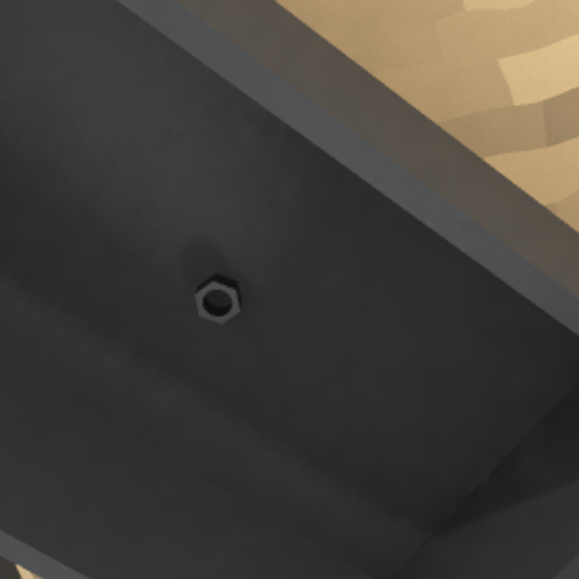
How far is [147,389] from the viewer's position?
9.99 inches

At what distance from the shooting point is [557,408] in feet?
0.807

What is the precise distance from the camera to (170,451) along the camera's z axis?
10.27 inches

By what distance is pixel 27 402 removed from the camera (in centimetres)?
24.6

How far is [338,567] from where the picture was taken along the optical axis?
26.8cm

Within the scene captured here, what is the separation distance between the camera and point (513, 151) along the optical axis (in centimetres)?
22.4

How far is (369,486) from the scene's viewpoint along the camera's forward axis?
0.261m

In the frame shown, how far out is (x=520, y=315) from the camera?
238 mm

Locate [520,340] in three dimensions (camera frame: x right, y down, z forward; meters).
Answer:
(0.056, 0.012, 0.241)
